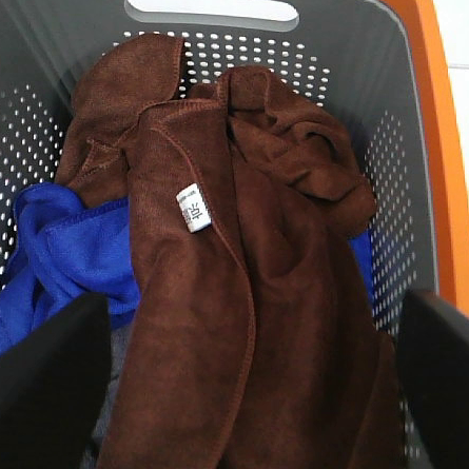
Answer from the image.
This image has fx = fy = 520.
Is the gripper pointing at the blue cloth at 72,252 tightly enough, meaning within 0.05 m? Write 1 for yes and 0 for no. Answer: 0
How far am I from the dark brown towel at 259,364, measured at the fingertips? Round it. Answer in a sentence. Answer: Measured at the fingertips, my distance to the dark brown towel at 259,364 is 19 cm.
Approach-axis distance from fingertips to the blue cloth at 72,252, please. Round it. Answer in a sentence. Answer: Ignoring sideways offset, the blue cloth at 72,252 is ahead of the fingertips along the approach axis by 19 cm.
